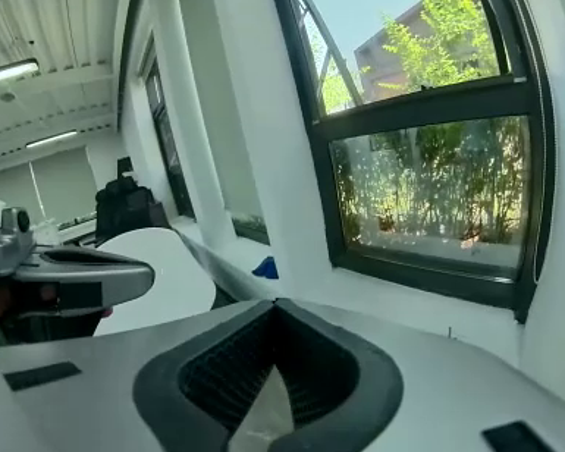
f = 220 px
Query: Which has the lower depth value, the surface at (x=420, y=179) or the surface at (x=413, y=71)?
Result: the surface at (x=413, y=71)
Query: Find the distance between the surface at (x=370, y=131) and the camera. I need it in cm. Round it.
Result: approx. 61 cm
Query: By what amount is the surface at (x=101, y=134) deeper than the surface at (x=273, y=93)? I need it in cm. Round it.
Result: approx. 211 cm
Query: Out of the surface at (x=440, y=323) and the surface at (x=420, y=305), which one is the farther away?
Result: the surface at (x=420, y=305)
